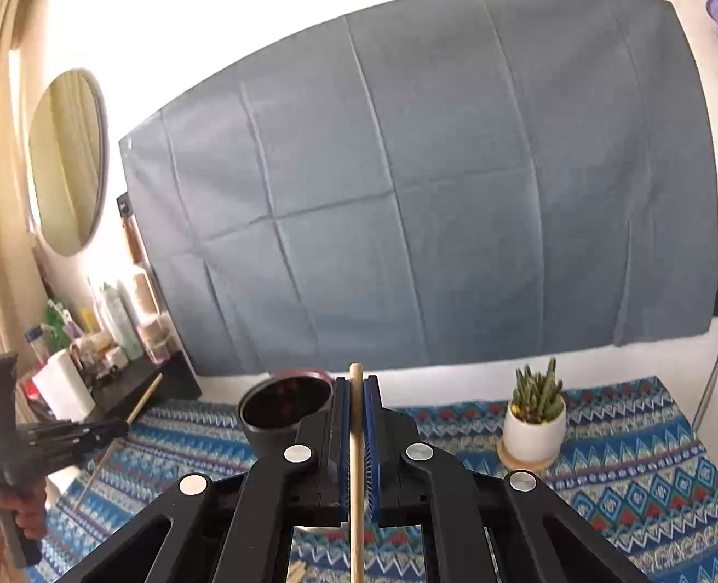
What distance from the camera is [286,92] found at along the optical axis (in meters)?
0.466

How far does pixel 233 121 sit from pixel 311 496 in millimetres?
597

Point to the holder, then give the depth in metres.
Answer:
[283,404], 0.357 metres

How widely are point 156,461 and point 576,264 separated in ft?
2.521

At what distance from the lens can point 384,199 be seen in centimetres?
49.0

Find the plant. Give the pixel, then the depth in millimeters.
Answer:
(536, 416), 315 millimeters

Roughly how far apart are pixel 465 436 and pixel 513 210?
1.058ft

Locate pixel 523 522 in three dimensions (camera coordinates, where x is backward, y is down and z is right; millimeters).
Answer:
(-51, 47, 34)

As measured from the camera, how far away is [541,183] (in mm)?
414

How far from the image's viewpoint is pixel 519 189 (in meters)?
0.428

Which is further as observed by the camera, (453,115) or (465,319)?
(465,319)

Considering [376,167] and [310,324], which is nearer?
[376,167]

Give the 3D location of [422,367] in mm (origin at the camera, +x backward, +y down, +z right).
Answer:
(-577, 134, 113)

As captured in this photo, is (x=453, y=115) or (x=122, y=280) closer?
(x=453, y=115)

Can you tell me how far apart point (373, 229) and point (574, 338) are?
0.384m

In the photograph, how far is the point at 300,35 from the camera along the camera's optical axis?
1.386 feet

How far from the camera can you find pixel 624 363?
45.3 cm

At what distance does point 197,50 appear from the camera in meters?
0.468

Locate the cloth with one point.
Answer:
(652, 488)

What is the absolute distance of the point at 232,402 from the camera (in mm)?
752
